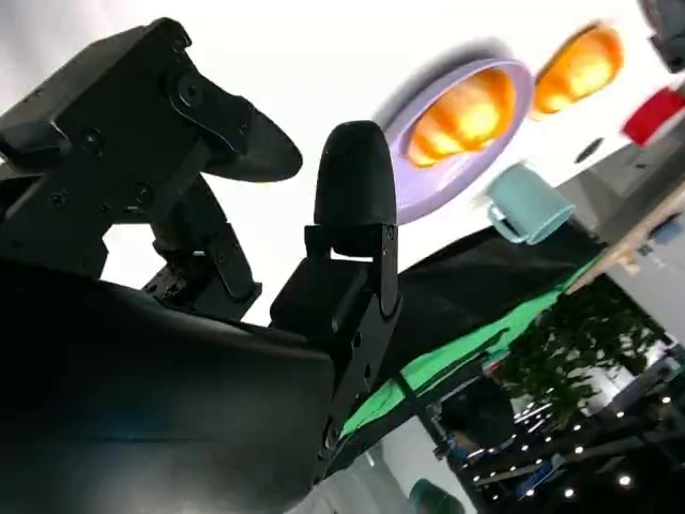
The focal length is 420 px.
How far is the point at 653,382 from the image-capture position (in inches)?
165.54

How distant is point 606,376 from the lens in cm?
386.3

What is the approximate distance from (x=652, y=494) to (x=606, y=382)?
143.1 cm

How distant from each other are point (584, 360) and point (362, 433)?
11.098 ft

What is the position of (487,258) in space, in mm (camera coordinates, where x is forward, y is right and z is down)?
(1090, 375, -6)

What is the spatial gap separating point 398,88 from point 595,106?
0.424 m

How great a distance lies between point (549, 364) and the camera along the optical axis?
3.858 m

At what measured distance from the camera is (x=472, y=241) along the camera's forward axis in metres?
1.114

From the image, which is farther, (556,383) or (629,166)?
(556,383)

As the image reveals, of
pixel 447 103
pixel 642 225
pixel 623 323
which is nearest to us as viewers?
pixel 447 103

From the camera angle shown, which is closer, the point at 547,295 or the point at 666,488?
the point at 547,295

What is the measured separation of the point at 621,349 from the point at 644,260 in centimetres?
198.6

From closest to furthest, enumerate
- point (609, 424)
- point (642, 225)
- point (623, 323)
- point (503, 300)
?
point (503, 300)
point (642, 225)
point (623, 323)
point (609, 424)

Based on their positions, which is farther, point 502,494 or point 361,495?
point 502,494

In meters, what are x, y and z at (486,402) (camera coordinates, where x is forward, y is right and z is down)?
(3.281, 1.124, 1.111)

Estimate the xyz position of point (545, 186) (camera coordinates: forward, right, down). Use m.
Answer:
(0.568, 0.275, -0.101)

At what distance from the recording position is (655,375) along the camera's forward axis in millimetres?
4157

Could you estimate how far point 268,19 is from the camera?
0.225 m

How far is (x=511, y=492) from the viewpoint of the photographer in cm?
478.4

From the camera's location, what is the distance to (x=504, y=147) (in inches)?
17.87

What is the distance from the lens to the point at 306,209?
38.8 cm

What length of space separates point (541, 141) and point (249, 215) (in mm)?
438

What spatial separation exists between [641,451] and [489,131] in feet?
17.887
